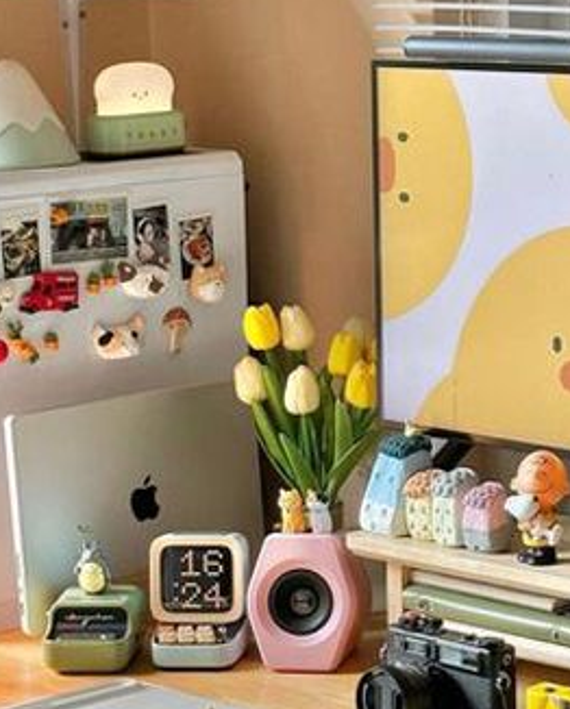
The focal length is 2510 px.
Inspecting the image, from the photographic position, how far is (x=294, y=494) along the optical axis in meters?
2.48

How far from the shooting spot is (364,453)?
2546mm

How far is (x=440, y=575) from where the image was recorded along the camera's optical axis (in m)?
2.41

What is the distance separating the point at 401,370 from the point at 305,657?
1.07ft

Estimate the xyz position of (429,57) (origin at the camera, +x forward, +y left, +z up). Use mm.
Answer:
(2470, -142, 291)

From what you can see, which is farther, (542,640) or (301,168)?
(301,168)

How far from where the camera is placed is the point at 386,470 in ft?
8.03

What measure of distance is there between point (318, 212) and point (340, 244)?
0.05 metres

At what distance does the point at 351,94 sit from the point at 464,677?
0.79 metres

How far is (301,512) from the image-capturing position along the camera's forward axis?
97.7 inches

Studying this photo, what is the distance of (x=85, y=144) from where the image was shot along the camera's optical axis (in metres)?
2.74

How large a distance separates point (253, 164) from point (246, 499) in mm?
395

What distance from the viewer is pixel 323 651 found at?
241 centimetres

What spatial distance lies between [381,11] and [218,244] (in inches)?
12.0

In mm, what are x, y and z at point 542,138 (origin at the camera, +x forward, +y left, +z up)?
(2374, -244, 205)

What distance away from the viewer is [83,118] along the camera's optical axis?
279 cm

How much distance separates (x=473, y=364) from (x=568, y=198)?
0.21 metres

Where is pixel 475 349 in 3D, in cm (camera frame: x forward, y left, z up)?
(248, -19, 1)

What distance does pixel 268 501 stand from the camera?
9.30 ft
